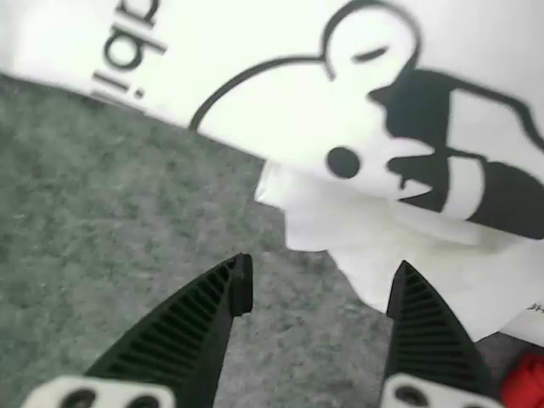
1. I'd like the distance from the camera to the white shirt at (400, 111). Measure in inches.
The z-distance from the camera to the white shirt at (400, 111) is 5.6 in.
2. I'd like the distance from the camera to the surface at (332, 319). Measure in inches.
The z-distance from the camera to the surface at (332, 319) is 7.0 in.
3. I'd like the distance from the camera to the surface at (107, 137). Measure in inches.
The z-distance from the camera to the surface at (107, 137) is 5.7 in.
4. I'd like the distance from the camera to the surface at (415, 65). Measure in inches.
The z-distance from the camera to the surface at (415, 65) is 5.3 in.
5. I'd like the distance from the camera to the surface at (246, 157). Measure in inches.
The z-distance from the camera to the surface at (246, 157) is 5.8 in.
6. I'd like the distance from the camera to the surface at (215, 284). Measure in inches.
The z-distance from the camera to the surface at (215, 284) is 4.6 in.
